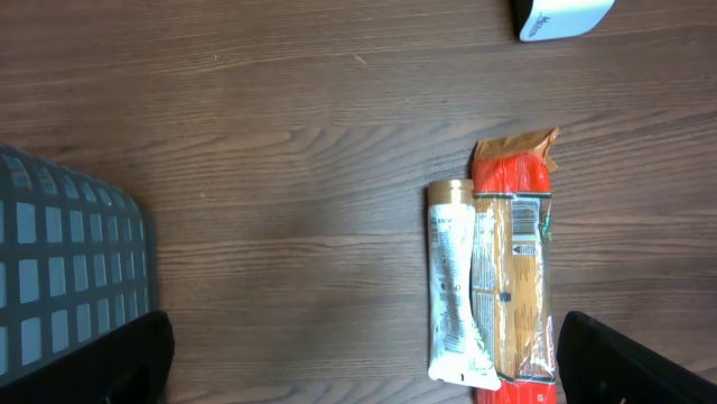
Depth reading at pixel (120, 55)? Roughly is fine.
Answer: 0.44 m
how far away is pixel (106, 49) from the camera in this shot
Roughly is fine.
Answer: 0.44 m
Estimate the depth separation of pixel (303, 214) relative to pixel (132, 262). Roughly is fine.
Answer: 0.07 m
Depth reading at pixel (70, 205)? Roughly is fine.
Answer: 0.27 m
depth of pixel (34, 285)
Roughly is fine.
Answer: 0.23 m
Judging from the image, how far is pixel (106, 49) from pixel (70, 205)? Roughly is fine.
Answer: 0.27 m
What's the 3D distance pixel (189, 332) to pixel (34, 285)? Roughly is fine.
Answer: 0.20 m
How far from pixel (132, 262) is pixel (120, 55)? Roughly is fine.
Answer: 0.26 m
